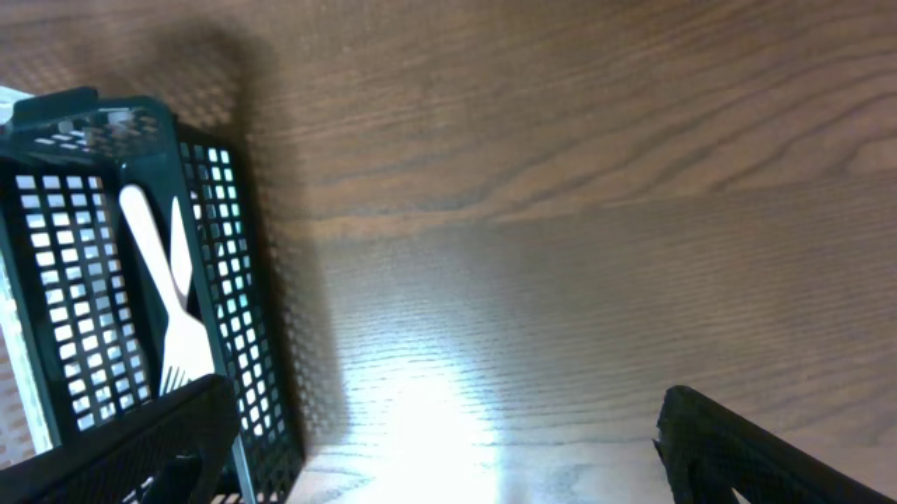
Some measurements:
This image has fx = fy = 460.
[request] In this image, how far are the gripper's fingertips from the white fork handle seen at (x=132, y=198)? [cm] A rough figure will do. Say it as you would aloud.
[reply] Thirty-four centimetres
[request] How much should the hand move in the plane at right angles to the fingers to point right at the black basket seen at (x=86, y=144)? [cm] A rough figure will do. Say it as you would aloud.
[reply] Left twenty-three centimetres; up one centimetre
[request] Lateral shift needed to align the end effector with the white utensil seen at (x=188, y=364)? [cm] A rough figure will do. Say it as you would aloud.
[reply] Left nineteen centimetres
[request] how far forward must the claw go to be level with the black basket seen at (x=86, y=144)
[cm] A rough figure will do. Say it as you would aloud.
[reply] Twenty-two centimetres
